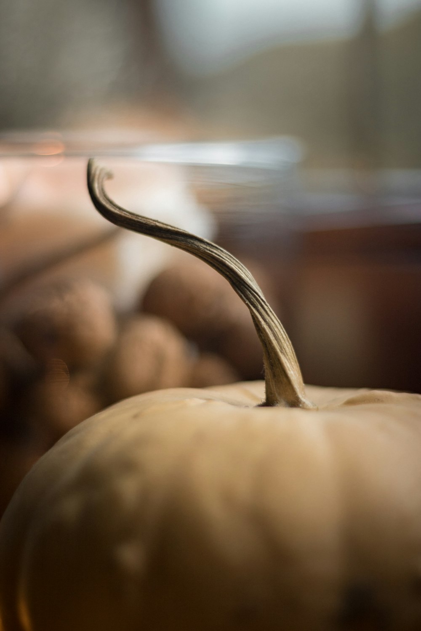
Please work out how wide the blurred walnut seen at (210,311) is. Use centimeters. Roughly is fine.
Around 4 centimeters
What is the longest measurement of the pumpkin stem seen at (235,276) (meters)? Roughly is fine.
Around 0.07 meters
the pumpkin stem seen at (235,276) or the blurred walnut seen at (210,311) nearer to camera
The pumpkin stem
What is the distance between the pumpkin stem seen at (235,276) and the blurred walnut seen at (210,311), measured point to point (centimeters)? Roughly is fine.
Around 6 centimeters
